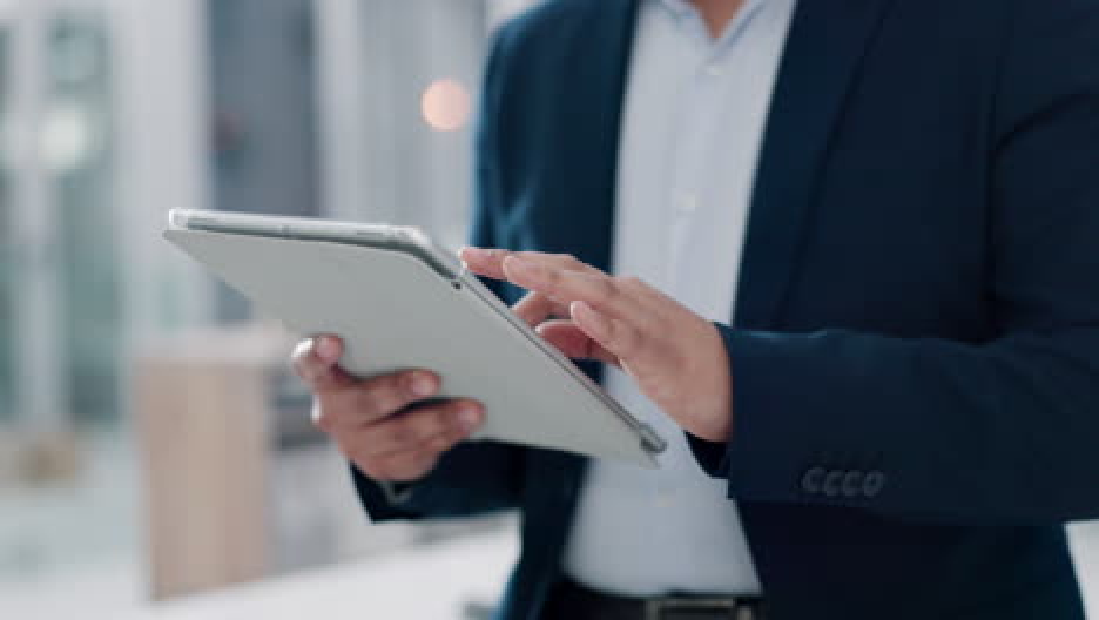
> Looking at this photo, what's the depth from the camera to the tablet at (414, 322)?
88.2cm
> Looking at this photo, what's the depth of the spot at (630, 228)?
104.9cm
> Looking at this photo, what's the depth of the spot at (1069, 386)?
86.4cm
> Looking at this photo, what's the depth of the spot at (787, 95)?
97.2cm
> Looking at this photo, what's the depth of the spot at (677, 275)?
101.6cm
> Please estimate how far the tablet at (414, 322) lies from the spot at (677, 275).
19.9cm
